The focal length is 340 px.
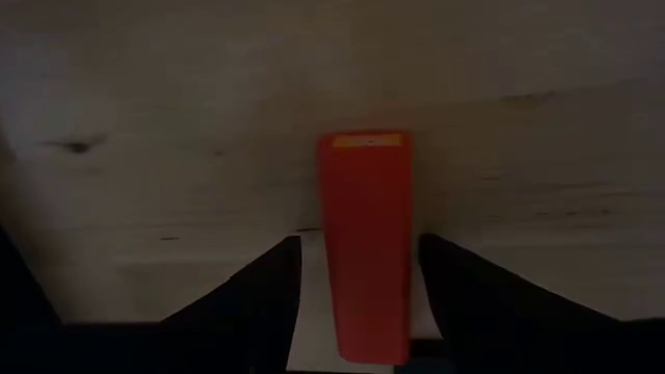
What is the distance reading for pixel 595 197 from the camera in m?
0.085

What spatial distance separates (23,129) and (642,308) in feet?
0.664

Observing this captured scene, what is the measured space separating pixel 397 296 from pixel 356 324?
0.054 feet

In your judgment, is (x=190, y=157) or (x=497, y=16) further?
(x=190, y=157)

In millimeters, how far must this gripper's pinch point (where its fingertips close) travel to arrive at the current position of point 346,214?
27

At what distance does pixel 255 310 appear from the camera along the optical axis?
0.060 metres

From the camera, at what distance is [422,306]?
0.113 metres

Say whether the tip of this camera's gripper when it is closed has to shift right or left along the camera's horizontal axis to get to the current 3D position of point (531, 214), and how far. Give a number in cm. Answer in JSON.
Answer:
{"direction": "right", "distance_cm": 4.3}

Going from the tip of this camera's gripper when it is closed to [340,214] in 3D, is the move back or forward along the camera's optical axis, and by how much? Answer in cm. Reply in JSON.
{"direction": "back", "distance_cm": 2.3}

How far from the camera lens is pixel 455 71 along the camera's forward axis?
0.260 ft

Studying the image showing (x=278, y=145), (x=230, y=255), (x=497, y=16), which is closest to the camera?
(x=497, y=16)

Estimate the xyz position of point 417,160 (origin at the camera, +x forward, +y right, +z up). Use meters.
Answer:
(0.090, 0.022, 0.008)

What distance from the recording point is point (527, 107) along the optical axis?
3.13 inches

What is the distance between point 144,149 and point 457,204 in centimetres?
9.7

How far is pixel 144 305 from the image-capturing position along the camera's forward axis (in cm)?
14.1

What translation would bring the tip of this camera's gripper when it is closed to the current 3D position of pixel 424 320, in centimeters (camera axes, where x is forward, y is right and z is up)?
(0.5, 2.0, -2.6)

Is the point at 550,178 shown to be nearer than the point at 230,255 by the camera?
Yes

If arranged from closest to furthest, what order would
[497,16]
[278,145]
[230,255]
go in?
1. [497,16]
2. [278,145]
3. [230,255]

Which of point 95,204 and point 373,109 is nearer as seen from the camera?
point 373,109

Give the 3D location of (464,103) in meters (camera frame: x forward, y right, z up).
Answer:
(0.082, 0.032, 0.021)

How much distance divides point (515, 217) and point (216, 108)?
0.089m

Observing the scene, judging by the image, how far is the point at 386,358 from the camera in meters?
0.105

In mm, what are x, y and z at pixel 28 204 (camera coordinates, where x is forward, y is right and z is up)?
(128, -118, -5)

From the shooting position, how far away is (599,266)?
3.68 inches

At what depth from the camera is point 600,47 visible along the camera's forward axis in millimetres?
72

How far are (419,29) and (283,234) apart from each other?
71 millimetres

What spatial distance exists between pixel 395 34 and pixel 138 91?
7.5 centimetres
